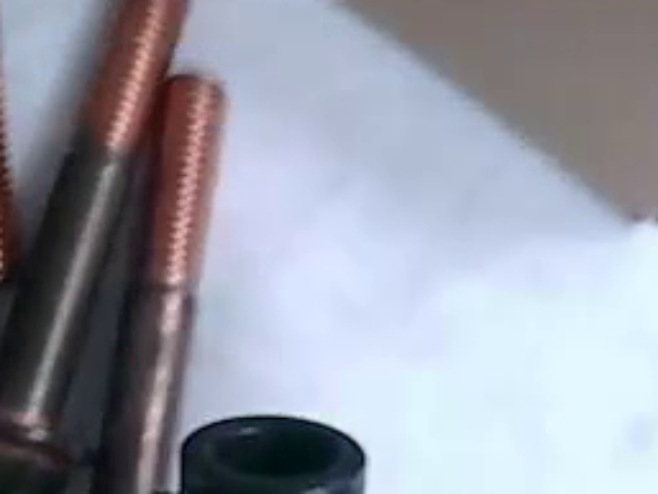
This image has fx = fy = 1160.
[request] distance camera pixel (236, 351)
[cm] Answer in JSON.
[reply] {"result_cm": 16.2}
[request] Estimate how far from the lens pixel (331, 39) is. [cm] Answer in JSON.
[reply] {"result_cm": 17.1}
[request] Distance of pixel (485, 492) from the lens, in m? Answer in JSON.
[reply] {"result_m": 0.168}
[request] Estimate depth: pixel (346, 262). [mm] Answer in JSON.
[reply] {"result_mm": 167}
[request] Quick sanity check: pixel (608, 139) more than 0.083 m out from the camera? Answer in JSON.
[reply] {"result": true}
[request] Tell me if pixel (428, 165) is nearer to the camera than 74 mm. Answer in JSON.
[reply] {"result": false}
